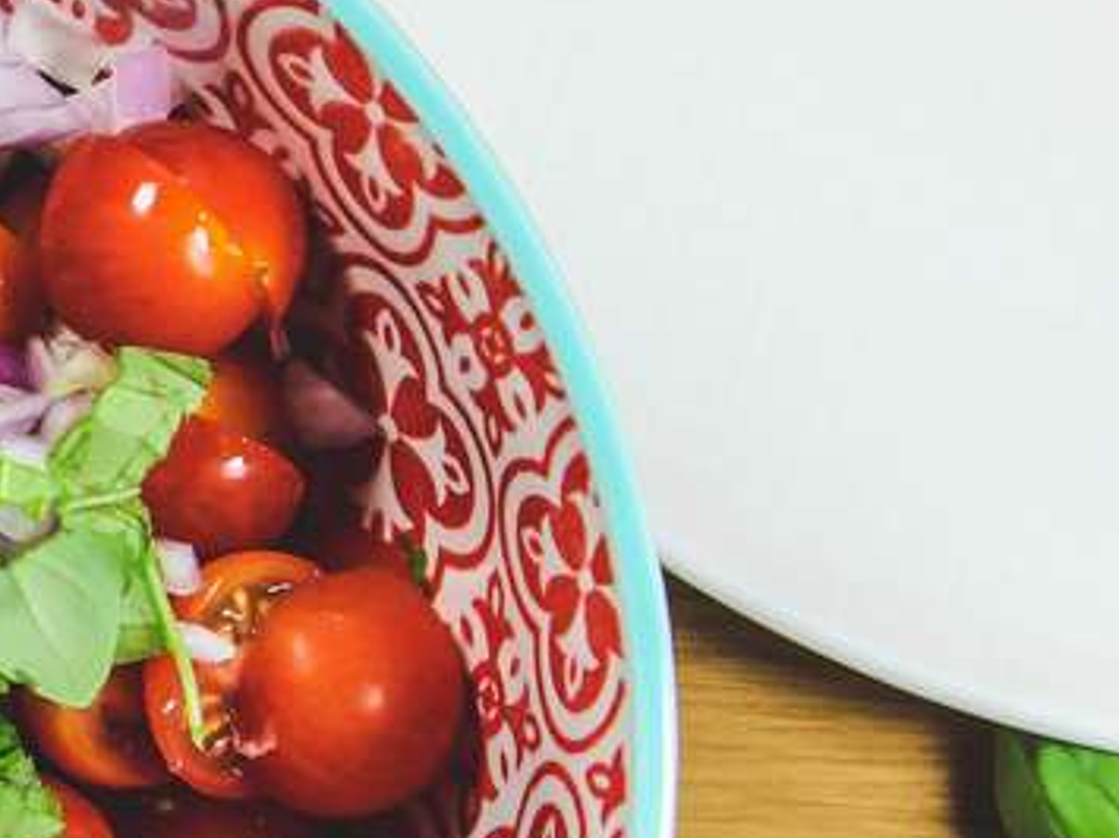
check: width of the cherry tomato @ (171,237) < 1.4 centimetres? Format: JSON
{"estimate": false}
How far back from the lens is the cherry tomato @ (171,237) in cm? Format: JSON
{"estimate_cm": 46.7}
